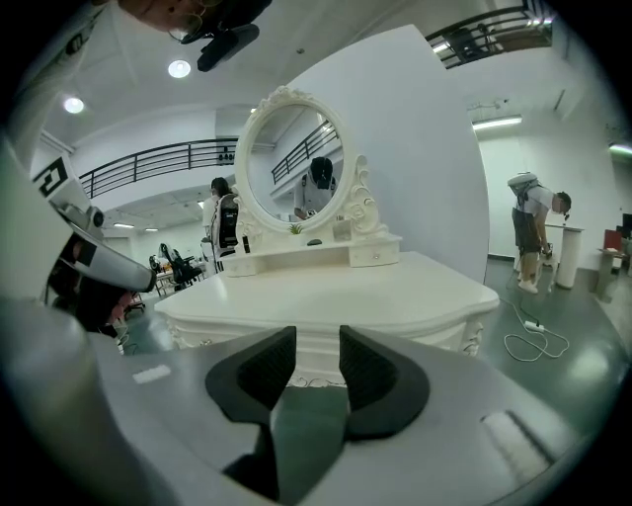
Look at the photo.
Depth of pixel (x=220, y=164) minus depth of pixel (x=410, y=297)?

around 112.5 inches

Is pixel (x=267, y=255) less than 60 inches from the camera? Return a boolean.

true

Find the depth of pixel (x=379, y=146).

around 24.8 inches

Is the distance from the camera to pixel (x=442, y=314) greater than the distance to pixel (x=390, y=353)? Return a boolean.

true

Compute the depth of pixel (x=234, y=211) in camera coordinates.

around 42.7 inches

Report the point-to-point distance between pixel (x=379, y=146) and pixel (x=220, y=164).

around 161.4 inches

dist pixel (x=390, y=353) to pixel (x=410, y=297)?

around 10.0 inches

